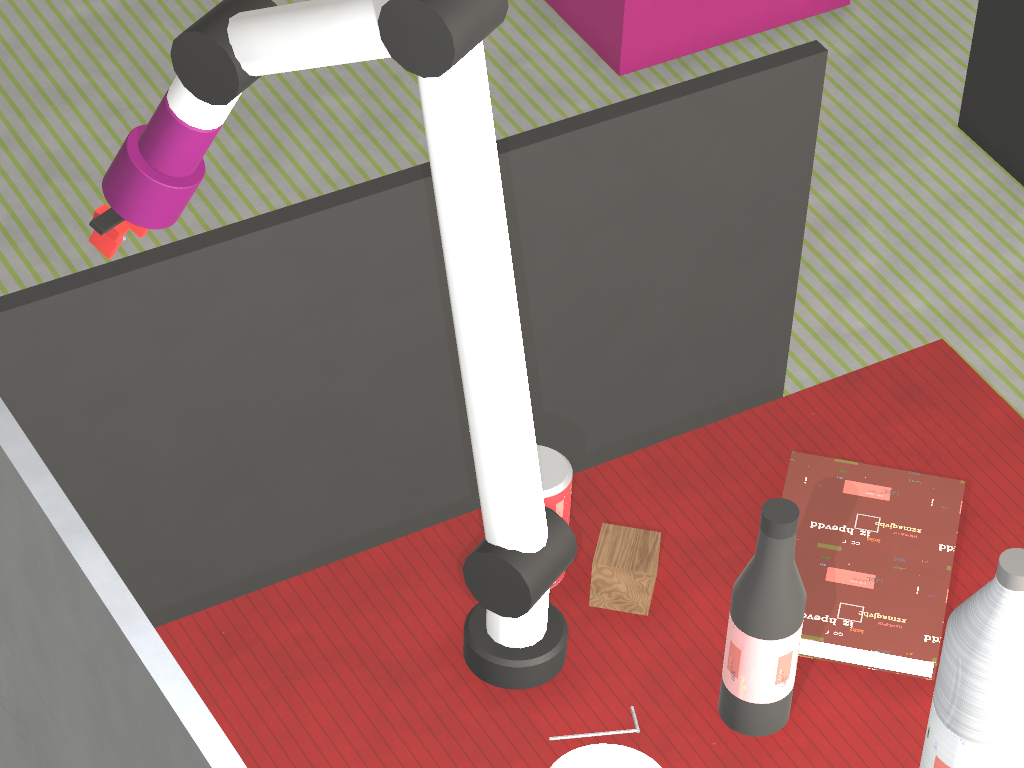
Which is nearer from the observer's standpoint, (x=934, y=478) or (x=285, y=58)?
(x=285, y=58)

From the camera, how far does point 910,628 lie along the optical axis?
2.675 meters

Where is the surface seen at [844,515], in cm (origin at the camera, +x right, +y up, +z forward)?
(29.4, -11.6, 277.7)

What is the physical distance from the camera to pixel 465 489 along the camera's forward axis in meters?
3.164

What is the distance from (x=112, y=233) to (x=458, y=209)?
0.367 m

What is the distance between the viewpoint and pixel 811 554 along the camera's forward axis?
2738 mm

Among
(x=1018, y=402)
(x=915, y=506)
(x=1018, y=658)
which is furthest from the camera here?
(x=1018, y=402)

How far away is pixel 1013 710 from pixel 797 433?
568 millimetres

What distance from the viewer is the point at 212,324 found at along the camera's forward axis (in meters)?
2.840

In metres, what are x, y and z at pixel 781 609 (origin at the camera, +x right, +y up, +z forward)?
(0.216, -0.181, 2.511)

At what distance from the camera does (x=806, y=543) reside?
274.8cm

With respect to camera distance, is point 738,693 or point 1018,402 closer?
point 738,693

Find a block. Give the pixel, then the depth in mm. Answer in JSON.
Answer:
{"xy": [624, 569], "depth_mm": 2674}

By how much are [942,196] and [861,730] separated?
6.508 feet

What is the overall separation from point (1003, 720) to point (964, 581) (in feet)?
1.261

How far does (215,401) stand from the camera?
2.902 m

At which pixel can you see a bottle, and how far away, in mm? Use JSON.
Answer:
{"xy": [764, 629], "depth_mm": 2521}

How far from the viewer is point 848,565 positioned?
2729mm

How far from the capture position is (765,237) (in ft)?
10.385
